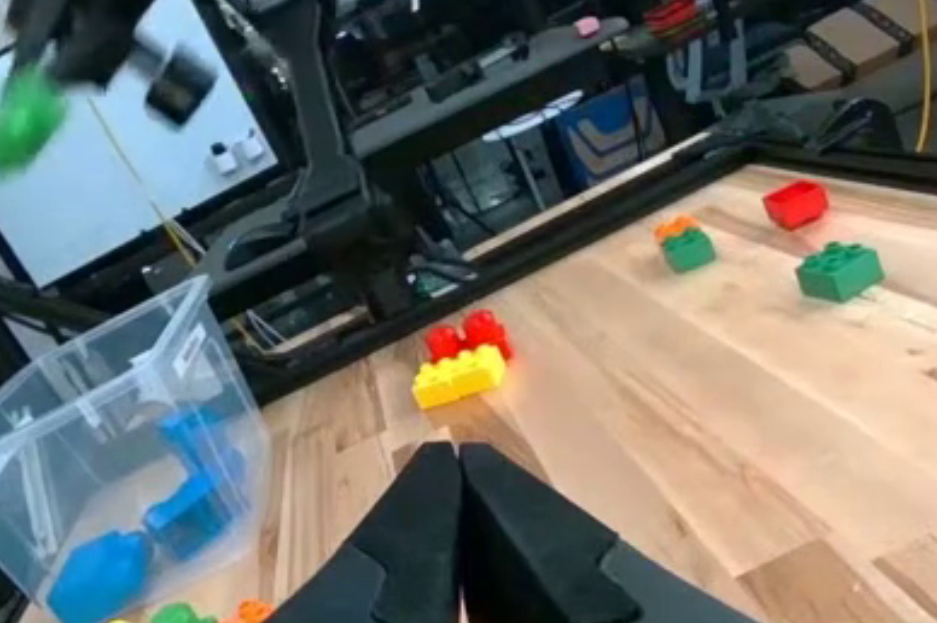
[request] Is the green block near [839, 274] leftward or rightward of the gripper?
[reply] Right.
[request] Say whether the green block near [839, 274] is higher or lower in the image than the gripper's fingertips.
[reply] Higher.
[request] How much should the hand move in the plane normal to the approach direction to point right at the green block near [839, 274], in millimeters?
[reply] Right 252 millimeters, down 69 millimeters.
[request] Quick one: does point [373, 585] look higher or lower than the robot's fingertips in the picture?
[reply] Lower.
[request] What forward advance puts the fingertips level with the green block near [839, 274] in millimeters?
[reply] Around 345 millimeters.
